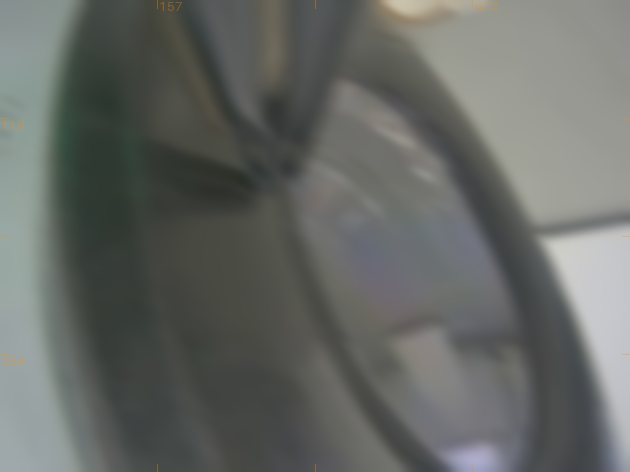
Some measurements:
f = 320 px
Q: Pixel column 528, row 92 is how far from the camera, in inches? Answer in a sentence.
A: The camera is 28.6 inches from pixel column 528, row 92.
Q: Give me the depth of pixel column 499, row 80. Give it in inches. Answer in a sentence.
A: Its depth is about 26.9 inches.
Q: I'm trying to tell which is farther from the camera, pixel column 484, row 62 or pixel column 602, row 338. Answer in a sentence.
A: Pixel column 602, row 338 is further away.
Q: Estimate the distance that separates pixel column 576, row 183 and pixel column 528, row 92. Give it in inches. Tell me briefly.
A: Approximately 24.0 inches.
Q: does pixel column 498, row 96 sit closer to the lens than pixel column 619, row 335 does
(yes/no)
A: yes
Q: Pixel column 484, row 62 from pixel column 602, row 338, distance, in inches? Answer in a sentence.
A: It's about 48.3 inches.
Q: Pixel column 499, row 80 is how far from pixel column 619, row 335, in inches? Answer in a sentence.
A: It's about 47.2 inches.
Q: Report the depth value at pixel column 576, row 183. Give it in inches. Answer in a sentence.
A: It's 45.0 inches away.
